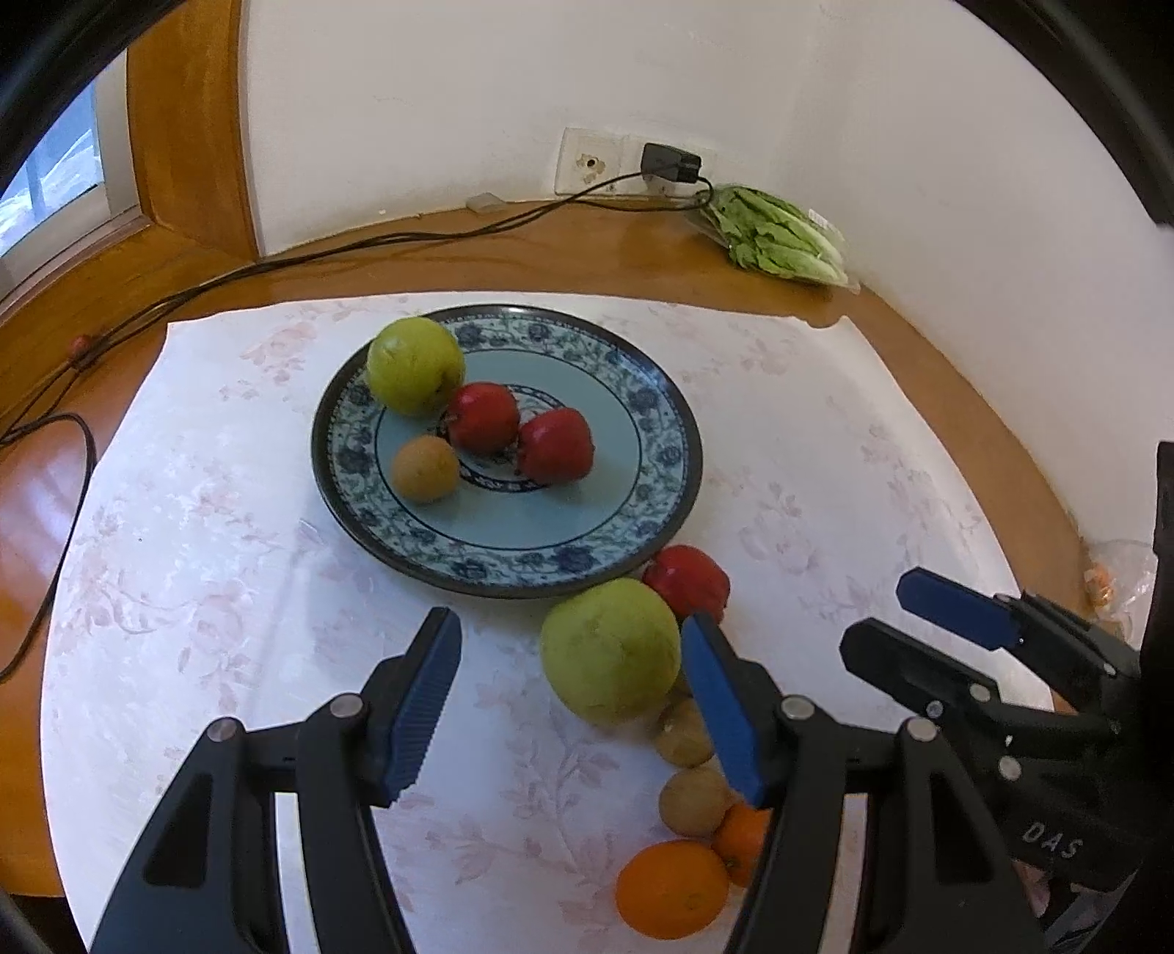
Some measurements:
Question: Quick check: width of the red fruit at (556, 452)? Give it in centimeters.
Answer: 3.0 cm, roughly.

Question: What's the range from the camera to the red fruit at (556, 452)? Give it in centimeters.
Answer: Somewhere near 17.5 cm.

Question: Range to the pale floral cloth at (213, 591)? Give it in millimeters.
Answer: Around 137 mm.

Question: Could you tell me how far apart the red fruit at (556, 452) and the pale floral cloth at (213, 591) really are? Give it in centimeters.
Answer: About 15.4 cm.

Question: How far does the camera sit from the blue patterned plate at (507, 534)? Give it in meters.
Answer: Its depth is about 0.175 m.

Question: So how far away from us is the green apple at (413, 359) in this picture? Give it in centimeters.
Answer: It's roughly 17.2 cm from the lens.

